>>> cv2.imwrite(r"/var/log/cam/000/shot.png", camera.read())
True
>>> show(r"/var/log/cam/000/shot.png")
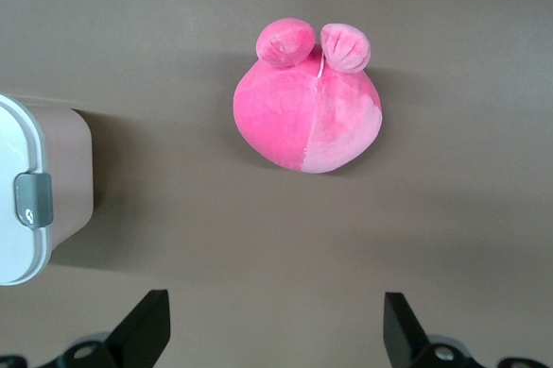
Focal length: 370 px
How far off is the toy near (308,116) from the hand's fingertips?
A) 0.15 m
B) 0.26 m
B
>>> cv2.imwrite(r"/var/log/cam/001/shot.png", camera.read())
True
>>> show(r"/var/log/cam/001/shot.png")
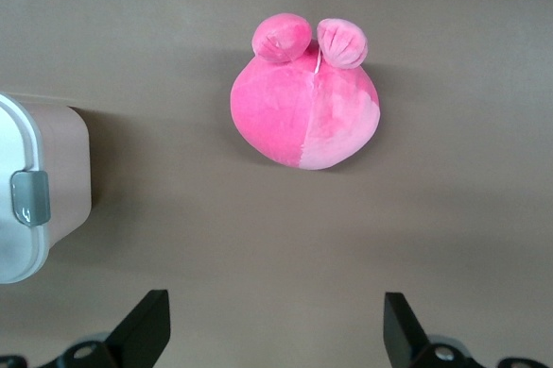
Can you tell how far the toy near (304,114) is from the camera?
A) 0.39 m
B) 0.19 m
A
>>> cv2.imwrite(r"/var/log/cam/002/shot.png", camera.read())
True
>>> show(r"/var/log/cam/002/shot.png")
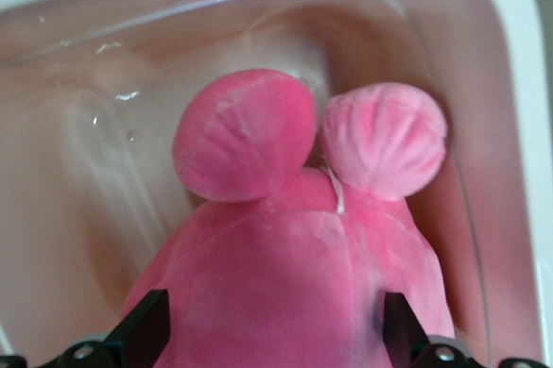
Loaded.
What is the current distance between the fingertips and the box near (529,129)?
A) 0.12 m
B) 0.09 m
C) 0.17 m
A
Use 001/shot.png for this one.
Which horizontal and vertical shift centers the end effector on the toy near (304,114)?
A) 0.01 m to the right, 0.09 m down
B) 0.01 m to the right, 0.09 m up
B
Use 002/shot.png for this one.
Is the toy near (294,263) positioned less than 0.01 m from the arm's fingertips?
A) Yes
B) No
B
